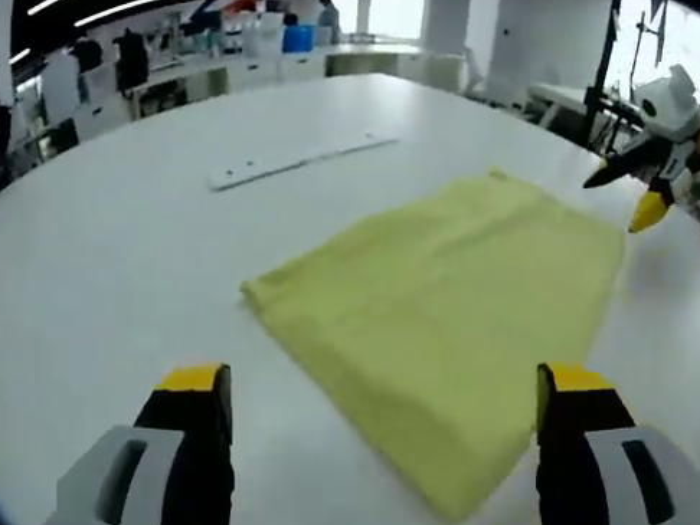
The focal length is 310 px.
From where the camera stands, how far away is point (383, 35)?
4.035 meters

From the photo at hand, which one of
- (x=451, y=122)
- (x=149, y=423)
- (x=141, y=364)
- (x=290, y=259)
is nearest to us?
(x=149, y=423)

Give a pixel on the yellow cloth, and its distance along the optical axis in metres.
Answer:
[441,311], 0.211 metres

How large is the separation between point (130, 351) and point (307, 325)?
143mm

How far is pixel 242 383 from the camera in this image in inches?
6.87

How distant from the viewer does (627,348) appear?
170mm

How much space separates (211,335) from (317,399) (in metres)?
0.089

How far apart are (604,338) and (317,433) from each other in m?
0.230

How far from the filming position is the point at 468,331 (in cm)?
19.8

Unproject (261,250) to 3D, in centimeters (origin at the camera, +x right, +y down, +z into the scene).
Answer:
(-7.9, -0.9, 26.4)

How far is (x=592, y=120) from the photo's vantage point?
23.93 inches

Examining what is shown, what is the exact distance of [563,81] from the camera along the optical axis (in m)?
2.740

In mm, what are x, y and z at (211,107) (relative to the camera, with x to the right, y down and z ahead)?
(-367, -386, 651)

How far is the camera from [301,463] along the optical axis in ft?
0.462

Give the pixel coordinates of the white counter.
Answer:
(108,275)

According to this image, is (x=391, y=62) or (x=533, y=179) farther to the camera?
(x=391, y=62)

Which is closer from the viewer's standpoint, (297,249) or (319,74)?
(297,249)

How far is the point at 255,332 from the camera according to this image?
0.202 m

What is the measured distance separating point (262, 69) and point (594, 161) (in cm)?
212.2

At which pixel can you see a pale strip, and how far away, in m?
(300, 161), 0.392 m
